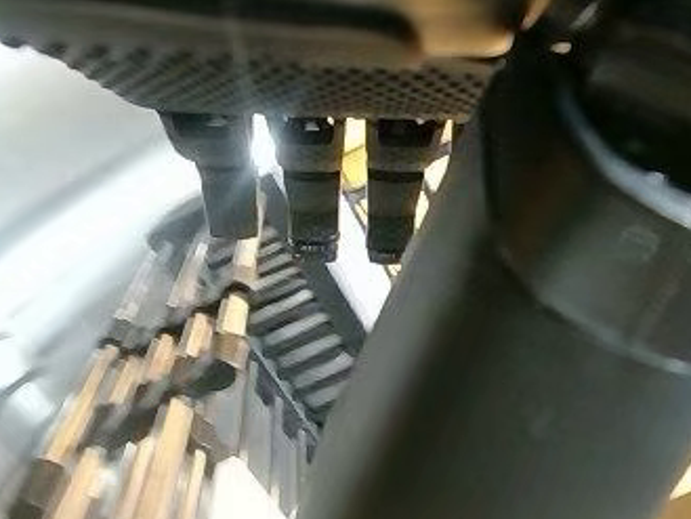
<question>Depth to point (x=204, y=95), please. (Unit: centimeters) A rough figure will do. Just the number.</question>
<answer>8</answer>
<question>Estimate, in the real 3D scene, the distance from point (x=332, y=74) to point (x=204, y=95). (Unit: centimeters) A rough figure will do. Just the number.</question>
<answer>2</answer>
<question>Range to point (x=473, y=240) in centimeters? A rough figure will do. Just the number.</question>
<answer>5</answer>
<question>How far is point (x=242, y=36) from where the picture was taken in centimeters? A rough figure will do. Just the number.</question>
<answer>6</answer>
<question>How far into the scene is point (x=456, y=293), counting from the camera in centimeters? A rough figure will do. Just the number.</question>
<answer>5</answer>
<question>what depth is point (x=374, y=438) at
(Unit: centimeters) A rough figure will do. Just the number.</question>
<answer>6</answer>
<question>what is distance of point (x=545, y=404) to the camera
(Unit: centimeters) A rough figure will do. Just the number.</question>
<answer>5</answer>
